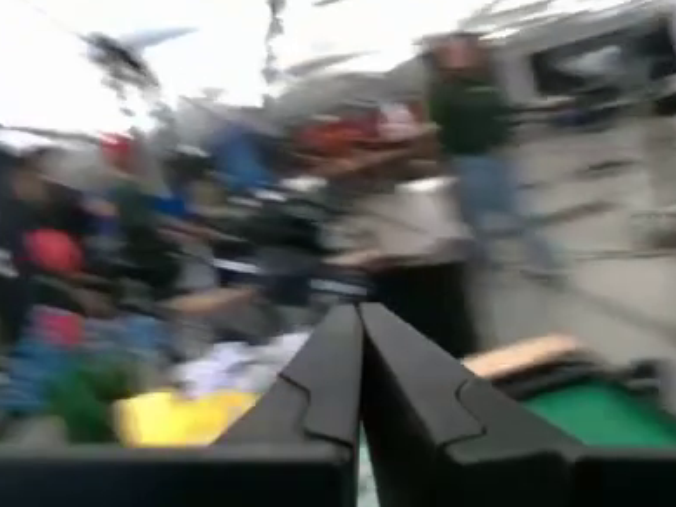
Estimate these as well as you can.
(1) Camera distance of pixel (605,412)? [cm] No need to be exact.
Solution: It's 77cm away.
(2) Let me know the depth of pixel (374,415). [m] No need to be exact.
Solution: It's 0.09m away.
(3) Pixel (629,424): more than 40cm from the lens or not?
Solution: Yes.
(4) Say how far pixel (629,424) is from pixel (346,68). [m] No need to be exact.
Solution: They're about 3.55m apart.
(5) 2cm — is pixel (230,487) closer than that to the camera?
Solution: No.
